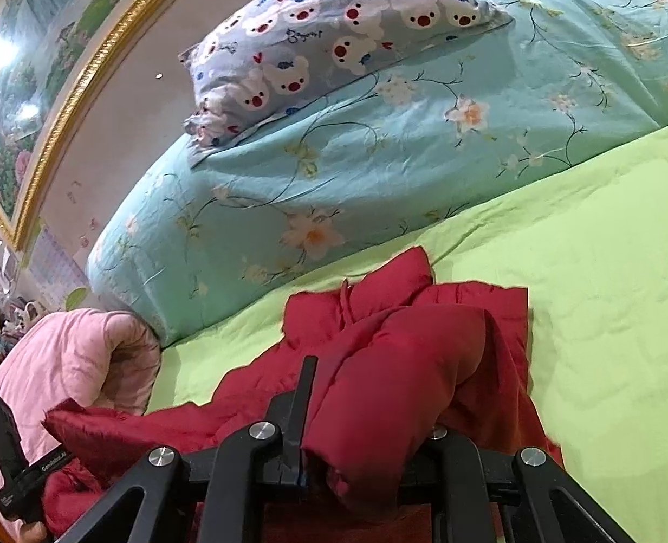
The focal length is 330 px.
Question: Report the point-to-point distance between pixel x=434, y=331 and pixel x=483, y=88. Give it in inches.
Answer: Around 18.3 in, point to point.

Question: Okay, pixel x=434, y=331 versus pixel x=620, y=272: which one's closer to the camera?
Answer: Pixel x=434, y=331 sits closer.

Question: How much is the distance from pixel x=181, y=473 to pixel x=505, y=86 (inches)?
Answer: roughly 21.6 in

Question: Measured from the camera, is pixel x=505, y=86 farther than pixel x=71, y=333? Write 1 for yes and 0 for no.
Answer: 0

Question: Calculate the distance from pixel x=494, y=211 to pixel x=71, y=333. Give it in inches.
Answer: Close to 36.4 in.

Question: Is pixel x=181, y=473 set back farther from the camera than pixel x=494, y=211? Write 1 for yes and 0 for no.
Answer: 0

